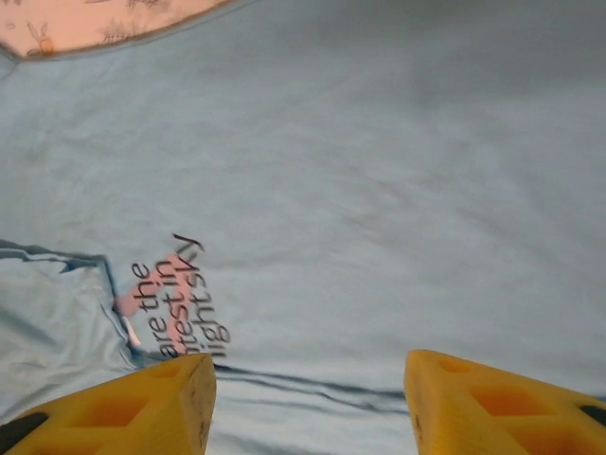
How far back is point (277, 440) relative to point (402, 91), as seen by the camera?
9.3 centimeters more distance.
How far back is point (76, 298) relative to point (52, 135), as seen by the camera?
4.3 centimeters more distance.
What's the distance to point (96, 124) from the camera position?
21.9 centimeters, roughly.
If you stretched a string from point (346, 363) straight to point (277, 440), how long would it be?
About 9.0 centimeters.
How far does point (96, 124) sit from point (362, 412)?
Just about 23.6 centimeters.
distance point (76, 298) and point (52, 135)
About 12.0 centimeters.
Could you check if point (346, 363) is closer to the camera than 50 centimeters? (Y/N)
Y
